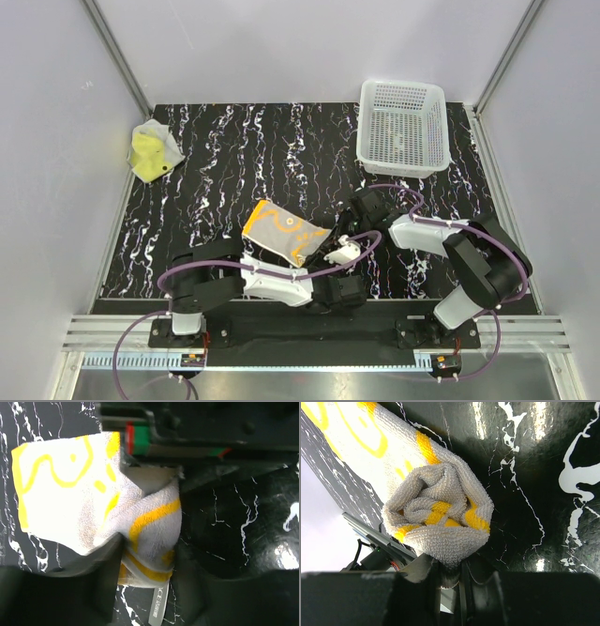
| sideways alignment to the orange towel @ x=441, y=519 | left by 0.5 centimetres |
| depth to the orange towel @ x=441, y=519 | 11.0 centimetres |
